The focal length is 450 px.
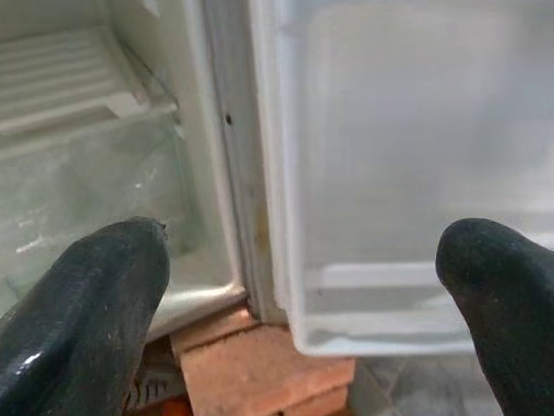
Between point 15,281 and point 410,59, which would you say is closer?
point 410,59

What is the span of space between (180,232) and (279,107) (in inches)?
13.17

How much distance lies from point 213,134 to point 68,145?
0.486 feet

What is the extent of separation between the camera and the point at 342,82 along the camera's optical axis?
0.264 meters

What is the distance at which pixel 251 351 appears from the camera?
1.775 feet

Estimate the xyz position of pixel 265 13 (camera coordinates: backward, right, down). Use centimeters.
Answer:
(-23.4, -0.6, -10.1)

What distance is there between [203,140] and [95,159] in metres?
0.118

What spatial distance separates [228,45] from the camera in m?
0.321

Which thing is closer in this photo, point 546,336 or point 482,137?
point 546,336

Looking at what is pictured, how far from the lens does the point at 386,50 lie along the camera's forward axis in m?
0.253

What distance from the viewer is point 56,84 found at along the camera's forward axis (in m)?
0.453

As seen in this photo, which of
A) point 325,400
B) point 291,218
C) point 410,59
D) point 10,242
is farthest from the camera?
point 325,400

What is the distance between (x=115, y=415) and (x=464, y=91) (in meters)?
0.266

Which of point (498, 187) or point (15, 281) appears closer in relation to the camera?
point (498, 187)

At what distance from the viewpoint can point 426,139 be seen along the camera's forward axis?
0.296 metres

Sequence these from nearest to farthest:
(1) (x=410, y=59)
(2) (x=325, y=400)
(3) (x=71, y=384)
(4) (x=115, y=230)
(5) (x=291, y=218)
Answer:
(3) (x=71, y=384) < (4) (x=115, y=230) < (1) (x=410, y=59) < (5) (x=291, y=218) < (2) (x=325, y=400)

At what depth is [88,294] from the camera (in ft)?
0.215

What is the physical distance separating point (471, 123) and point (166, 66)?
0.287 m

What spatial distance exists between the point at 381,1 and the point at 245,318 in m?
0.431

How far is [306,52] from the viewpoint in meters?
0.249

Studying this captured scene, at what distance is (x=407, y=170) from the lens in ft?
1.023

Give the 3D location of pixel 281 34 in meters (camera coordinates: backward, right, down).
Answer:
(-0.239, 0.003, -0.092)

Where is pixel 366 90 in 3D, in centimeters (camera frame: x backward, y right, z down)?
(-26.9, 5.4, -7.1)
